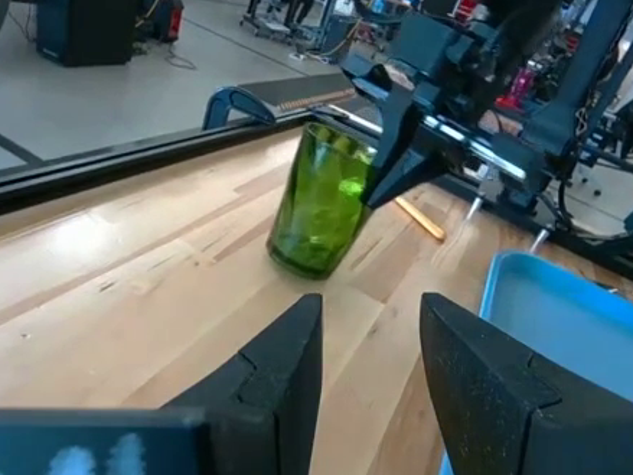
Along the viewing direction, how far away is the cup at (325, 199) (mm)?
373mm.
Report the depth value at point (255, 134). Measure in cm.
66.4cm.
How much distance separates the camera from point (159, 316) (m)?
0.323m.
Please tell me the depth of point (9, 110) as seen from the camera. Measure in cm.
238.2cm.
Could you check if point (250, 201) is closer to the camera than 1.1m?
Yes.
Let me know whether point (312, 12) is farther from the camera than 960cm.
No.
